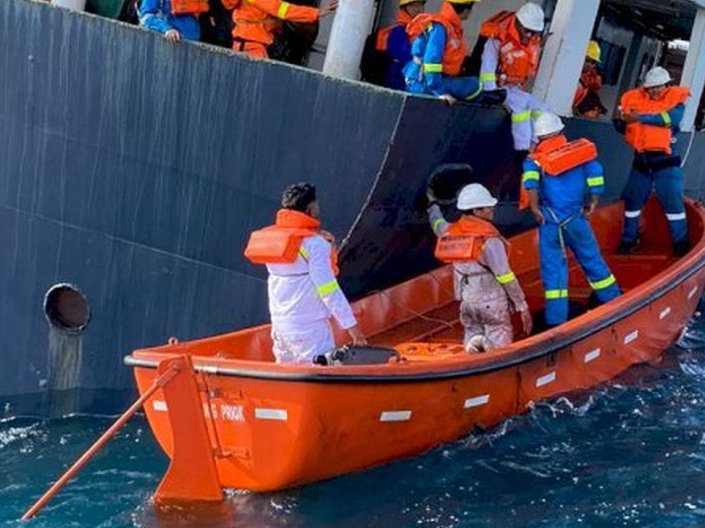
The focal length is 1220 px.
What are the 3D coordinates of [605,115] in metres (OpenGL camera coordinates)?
(2.82, 1.65, -13.69)

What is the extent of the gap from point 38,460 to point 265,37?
10.4 ft

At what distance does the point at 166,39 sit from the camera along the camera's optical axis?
7.27 meters

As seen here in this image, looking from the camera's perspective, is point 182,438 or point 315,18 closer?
point 182,438

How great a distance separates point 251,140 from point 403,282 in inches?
72.4

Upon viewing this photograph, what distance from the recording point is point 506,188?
9200mm

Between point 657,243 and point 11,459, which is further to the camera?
point 657,243

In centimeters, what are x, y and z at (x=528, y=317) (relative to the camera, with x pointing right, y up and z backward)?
(118, -36, -814)

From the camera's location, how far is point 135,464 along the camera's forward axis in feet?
23.4

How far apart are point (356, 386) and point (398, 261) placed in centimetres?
190

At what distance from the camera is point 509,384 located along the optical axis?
25.3 feet

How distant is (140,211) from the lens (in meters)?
7.59

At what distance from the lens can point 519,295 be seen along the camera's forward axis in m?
8.02

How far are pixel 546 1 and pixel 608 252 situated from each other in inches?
94.8

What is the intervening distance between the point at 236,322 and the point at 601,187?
2.88 m

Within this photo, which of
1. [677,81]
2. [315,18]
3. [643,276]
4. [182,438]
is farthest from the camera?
[677,81]

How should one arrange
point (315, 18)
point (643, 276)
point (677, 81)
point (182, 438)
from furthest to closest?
point (677, 81) → point (643, 276) → point (315, 18) → point (182, 438)

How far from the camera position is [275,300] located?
7.03m

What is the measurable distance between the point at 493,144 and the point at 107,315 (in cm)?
293

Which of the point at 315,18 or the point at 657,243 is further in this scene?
the point at 657,243

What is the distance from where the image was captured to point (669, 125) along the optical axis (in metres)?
10.8

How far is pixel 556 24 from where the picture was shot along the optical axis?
8.87 m

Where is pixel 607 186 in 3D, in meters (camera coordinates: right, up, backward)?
(2.32, 0.70, -11.15)
